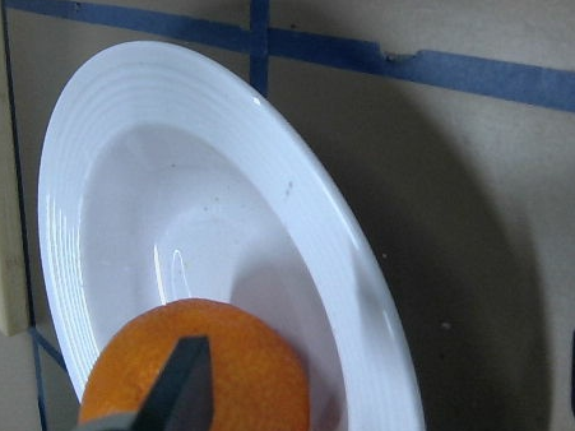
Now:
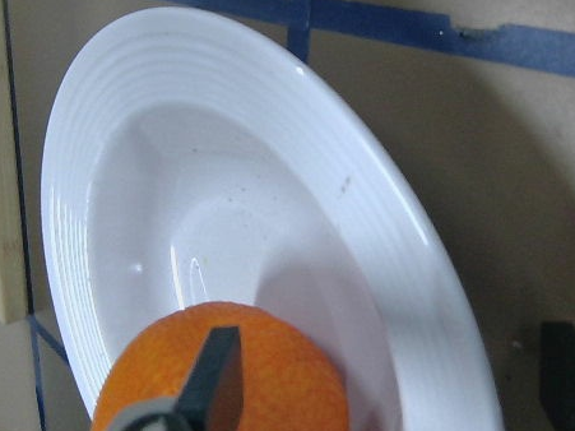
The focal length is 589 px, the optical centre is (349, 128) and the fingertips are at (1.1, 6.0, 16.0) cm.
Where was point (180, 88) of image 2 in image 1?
[157, 111]
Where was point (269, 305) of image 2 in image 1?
[242, 301]
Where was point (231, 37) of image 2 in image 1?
[197, 68]
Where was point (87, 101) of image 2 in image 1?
[77, 123]
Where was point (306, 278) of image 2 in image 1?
[273, 276]
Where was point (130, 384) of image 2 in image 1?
[113, 368]
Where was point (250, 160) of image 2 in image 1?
[220, 173]
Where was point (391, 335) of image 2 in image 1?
[335, 327]
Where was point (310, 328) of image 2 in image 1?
[278, 321]
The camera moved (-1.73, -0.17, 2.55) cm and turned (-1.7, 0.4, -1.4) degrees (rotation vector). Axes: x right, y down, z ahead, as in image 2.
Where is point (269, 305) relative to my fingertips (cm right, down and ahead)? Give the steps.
Same point in image 1: (242, 301)
Lens distortion: small
Corrected for the turn = (242, 301) rotated by (1.7, -0.4, 1.4) degrees = (235, 280)
Disparity in x = 235 - 269 = -34 px
Pixels from centre = 235 - 349 = -114 px
Depth = (focal length × move right - pixels from centre × move ahead) / disparity = (589 × (-1.73) - (-114) × 2.55) / (-34) = (-1018.97 - (-290.7)) / (-34) = -728.27 / (-34) = 21.4 cm
Right of the camera = (x - centre x) × depth / focal length = (269 - 349) × 21.4 / 589 = -2.9 cm
Down from the camera = (y - centre y) × depth / focal length = (305 - 128) × 21.4 / 589 = 6.4 cm
From the fingertips = (right, down, depth) - fingertips = (-2.9, 6.4, 21.4) - (1.1, 6.0, 16.0) = (-4.0, 0.4, 5.4) cm
Between the fingers? no
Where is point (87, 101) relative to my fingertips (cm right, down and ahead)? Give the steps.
Same point in image 1: (77, 123)
Lens distortion: small
Corrected for the turn = (77, 123) rotated by (1.7, -0.4, 1.4) degrees = (72, 99)
Disparity in x = 72 - 87 = -15 px
Pixels from centre = 72 - 349 = -277 px
Depth = (focal length × move right - pixels from centre × move ahead) / disparity = (589 × (-1.73) - (-277) × 2.55) / (-15) = (-1018.97 - (-706.35)) / (-15) = -312.62 / (-15) = 20.8 cm
Right of the camera = (x - centre x) × depth / focal length = (87 - 349) × 20.8 / 589 = -9.3 cm
Down from the camera = (y - centre y) × depth / focal length = (101 - 128) × 20.8 / 589 = -1.0 cm
From the fingertips = (right, down, depth) - fingertips = (-9.3, -1.0, 20.8) - (1.1, 6.0, 16.0) = (-10.4, -7.0, 4.8) cm
Between the fingers? no
